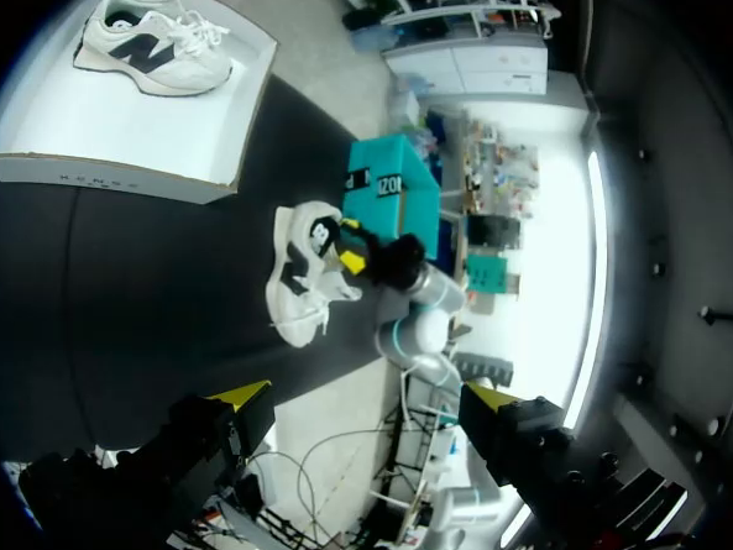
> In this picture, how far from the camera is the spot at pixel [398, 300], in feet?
about 3.5 ft
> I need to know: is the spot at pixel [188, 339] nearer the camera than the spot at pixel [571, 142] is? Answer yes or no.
yes
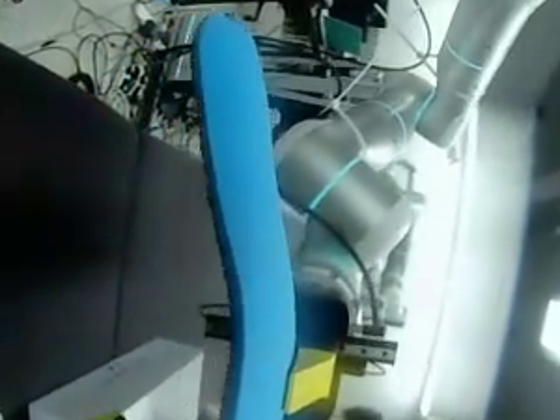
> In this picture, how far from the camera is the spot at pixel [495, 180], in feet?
about 14.1 ft
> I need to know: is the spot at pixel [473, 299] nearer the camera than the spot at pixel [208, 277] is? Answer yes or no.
no
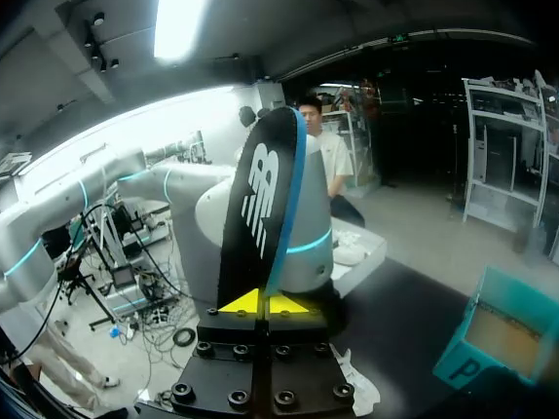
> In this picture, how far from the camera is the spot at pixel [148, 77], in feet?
about 10.3 ft
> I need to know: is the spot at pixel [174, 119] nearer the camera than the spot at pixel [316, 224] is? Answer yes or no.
no
